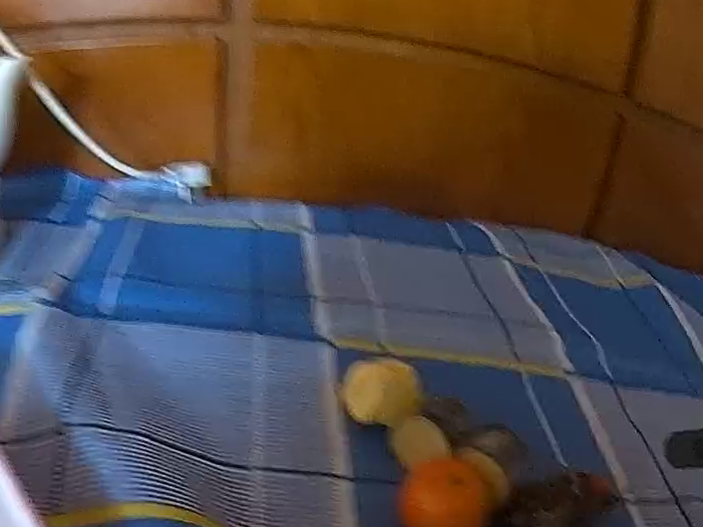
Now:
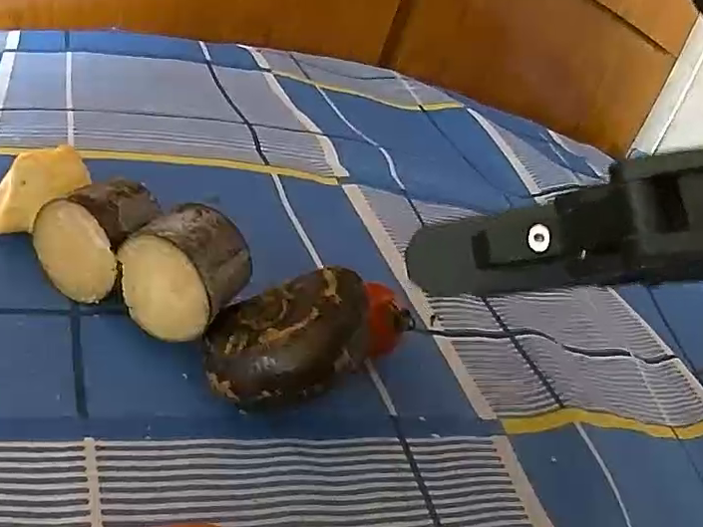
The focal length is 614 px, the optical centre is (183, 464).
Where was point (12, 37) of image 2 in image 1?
[302, 212]
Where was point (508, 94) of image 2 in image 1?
[687, 250]
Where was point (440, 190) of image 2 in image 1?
[636, 375]
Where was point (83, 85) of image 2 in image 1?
[376, 277]
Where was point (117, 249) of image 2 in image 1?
[453, 451]
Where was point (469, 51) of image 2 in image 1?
[655, 217]
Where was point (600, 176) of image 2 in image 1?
out of view
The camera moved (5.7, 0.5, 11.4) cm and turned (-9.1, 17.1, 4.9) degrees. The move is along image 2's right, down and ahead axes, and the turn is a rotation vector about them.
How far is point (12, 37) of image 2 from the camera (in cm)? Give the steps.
Match in image 1: (302, 212)
Lens distortion: too large to triangulate
Depth ≈ 33.5 cm
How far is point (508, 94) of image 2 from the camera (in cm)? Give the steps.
Match in image 1: (687, 250)
Lens distortion: too large to triangulate
Depth ≈ 47.3 cm
